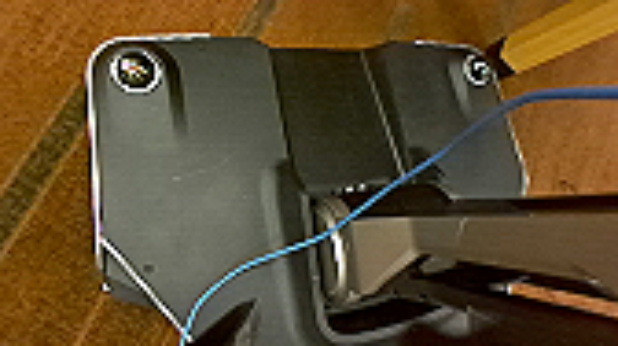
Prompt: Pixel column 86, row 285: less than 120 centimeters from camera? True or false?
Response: true

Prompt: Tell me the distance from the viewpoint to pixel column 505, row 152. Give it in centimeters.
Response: 58.0 centimeters

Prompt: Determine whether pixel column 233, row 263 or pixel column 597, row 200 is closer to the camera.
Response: pixel column 597, row 200

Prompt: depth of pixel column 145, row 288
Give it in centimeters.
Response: 36.6 centimeters

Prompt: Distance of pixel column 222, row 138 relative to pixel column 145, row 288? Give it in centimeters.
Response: 19.3 centimeters

